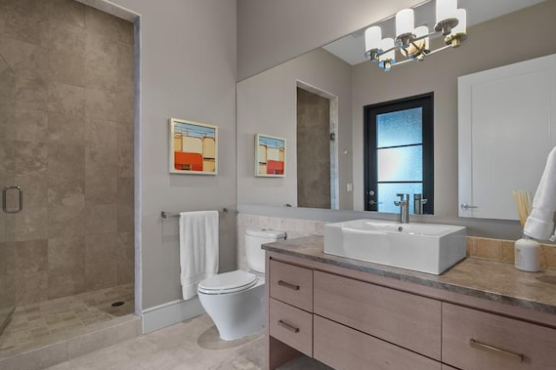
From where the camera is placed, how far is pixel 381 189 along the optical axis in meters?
1.88

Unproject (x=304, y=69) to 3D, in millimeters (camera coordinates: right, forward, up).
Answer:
(205, 2322, 897)

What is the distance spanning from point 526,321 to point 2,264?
11.0ft

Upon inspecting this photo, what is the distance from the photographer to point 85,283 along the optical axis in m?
2.98

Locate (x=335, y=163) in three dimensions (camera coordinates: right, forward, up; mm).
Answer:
(419, 2152, 155)

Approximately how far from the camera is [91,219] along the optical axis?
119 inches

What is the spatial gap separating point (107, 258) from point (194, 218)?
1413mm

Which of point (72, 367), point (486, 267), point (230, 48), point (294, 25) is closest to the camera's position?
point (486, 267)

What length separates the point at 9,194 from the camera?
247cm

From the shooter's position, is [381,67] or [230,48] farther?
[230,48]

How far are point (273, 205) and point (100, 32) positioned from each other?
2.59 metres

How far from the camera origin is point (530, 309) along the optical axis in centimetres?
91

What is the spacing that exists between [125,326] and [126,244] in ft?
4.40

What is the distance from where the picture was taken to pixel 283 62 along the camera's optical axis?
8.06 ft

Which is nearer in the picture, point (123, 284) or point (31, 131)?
point (31, 131)

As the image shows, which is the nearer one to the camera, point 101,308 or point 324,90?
point 324,90

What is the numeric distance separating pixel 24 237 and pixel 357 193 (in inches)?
116

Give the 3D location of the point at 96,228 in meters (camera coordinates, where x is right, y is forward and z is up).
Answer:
(-1.90, 3.06, -0.46)

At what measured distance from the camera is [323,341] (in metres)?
1.44

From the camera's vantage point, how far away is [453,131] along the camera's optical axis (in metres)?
1.59

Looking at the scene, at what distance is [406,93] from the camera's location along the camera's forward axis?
1777 mm

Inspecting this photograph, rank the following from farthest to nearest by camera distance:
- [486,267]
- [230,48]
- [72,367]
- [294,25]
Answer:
[230,48], [294,25], [72,367], [486,267]

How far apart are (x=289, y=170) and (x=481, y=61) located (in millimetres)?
1440
